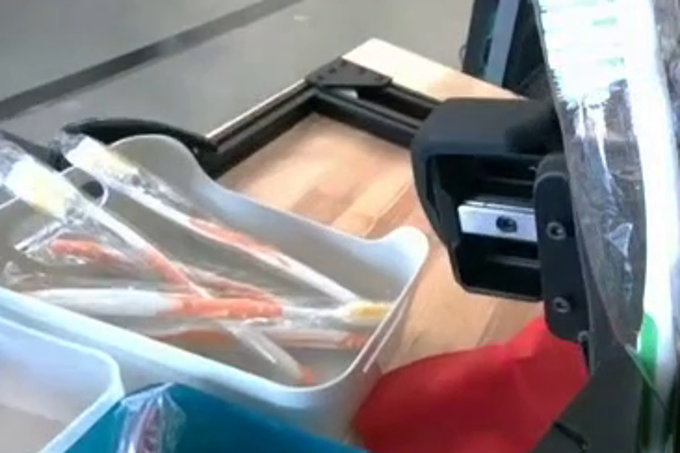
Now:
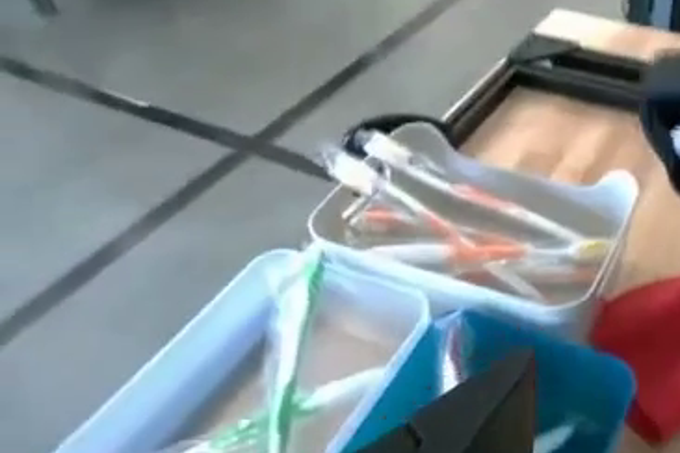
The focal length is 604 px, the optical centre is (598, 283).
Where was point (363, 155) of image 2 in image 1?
[63, 165]
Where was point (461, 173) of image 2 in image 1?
[211, 205]
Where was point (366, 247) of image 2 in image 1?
[44, 288]
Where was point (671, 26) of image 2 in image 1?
[503, 84]
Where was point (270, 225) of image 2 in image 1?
out of view
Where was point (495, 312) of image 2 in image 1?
[218, 389]
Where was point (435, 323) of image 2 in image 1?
[125, 401]
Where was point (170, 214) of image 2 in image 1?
out of view
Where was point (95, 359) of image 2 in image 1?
out of view
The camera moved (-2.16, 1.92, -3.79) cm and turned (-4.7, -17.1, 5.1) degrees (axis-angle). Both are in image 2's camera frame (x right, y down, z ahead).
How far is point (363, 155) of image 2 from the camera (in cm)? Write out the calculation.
In image 1: (63, 165)
Lens distortion: too large to triangulate
Depth by eye ≈ 42.4 cm
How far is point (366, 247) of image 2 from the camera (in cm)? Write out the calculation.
In image 1: (44, 288)
Lens distortion: too large to triangulate
Depth by eye ≈ 39.5 cm
